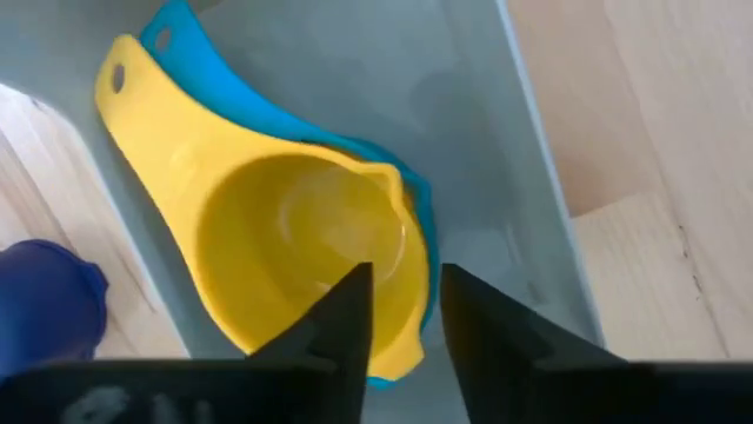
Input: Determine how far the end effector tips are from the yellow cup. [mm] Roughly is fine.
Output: 66 mm.
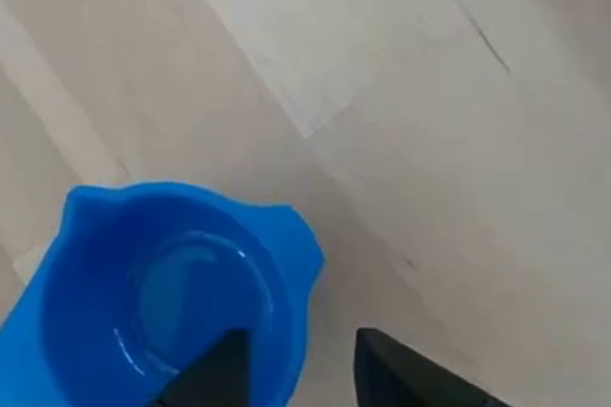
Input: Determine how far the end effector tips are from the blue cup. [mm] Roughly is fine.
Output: 43 mm.
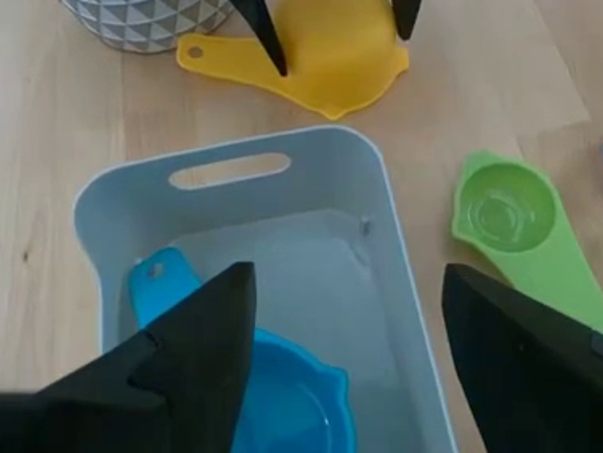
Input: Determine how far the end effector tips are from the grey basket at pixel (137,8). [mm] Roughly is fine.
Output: 271 mm.
